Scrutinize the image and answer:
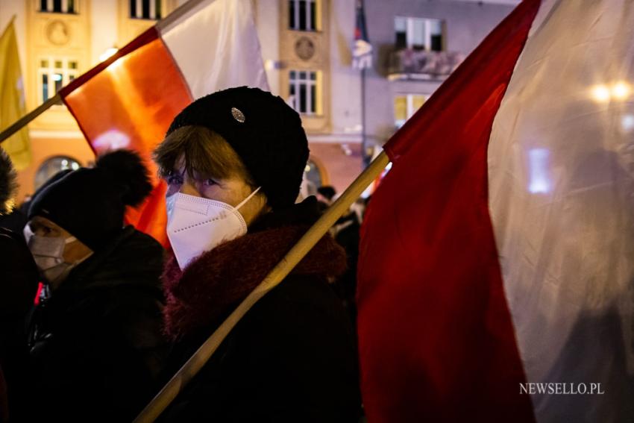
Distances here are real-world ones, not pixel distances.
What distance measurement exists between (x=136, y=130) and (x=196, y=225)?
2844 millimetres

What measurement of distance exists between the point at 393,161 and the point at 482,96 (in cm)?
38

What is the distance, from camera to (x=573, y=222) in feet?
7.16

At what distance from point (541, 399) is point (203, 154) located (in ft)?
4.11

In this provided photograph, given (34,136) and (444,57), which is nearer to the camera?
(34,136)

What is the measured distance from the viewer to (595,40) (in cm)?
223

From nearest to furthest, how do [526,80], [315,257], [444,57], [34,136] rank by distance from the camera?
[315,257], [526,80], [34,136], [444,57]

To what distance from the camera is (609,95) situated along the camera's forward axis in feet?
7.18

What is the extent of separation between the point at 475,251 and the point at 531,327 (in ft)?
0.98

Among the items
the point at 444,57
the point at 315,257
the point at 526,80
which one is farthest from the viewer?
the point at 444,57

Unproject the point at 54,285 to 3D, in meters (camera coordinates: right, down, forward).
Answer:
(-1.17, 0.33, 3.13)

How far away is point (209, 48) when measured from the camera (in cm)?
444

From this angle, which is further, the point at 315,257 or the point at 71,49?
the point at 71,49

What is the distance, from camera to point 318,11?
2506 cm

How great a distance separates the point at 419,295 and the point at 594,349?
557 mm

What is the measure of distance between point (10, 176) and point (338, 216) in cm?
133

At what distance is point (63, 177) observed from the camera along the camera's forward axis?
3285 mm

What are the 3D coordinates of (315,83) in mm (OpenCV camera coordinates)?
(-40, -4571, 25094)

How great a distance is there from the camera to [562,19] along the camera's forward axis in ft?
7.55

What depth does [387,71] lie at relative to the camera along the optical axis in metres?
26.0

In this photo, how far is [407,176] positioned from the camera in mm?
2455

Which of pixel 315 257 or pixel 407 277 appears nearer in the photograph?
pixel 315 257

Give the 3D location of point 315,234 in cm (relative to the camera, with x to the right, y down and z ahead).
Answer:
(0, 6, 192)
